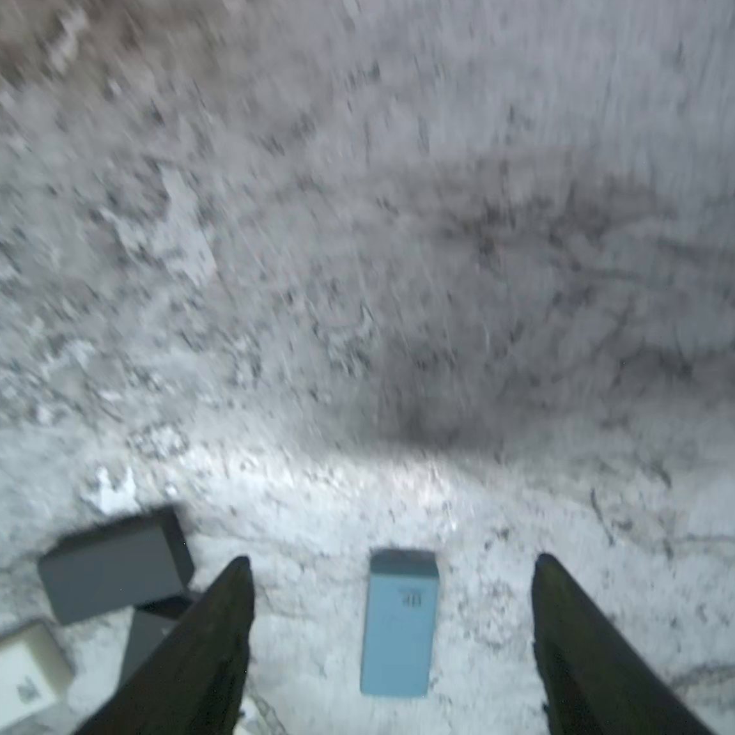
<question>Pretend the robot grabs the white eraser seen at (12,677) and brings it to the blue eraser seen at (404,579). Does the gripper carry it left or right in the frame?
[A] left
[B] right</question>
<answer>[B]</answer>
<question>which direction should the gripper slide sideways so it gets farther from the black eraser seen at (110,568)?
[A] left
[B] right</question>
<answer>[B]</answer>
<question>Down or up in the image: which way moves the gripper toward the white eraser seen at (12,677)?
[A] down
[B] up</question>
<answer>[A]</answer>
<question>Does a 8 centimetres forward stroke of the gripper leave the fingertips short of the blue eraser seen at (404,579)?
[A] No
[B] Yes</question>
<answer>[A]</answer>
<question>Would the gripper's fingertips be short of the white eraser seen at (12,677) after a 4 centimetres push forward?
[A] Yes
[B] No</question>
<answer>[B]</answer>
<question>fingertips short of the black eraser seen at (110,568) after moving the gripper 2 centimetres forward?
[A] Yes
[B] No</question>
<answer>[A]</answer>
